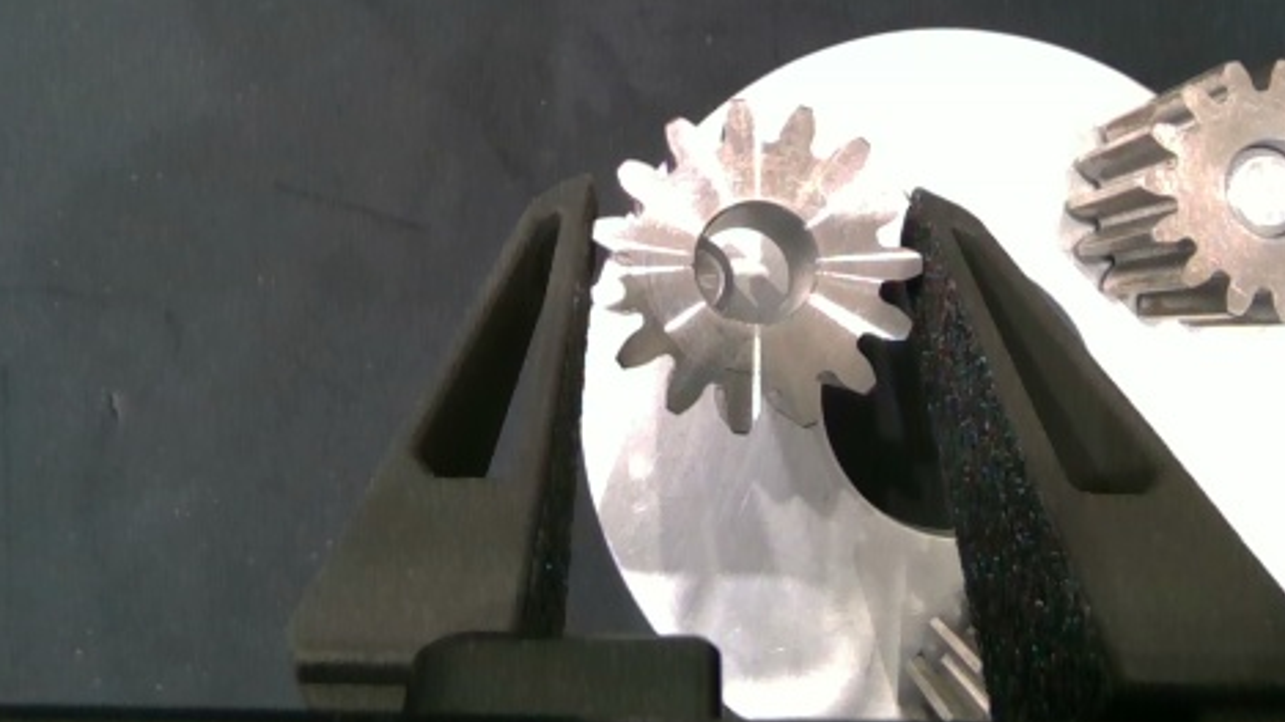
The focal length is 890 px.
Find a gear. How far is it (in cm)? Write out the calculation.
Location: (1231, 207)
Opposite edges: (1226, 67), (1239, 322)
Size in the image = sqrt((1239 - 1226)^2 + (322 - 67)^2) = 255 px
True size: about 4.0 cm
Depth = focal length * true size / size in the image = 890 * 4.0 / 255 = 14.0 cm
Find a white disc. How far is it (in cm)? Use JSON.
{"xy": [767, 564], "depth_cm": 15.8}
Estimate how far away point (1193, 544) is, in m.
0.071
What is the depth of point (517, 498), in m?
0.074
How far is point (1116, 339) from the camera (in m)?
0.163
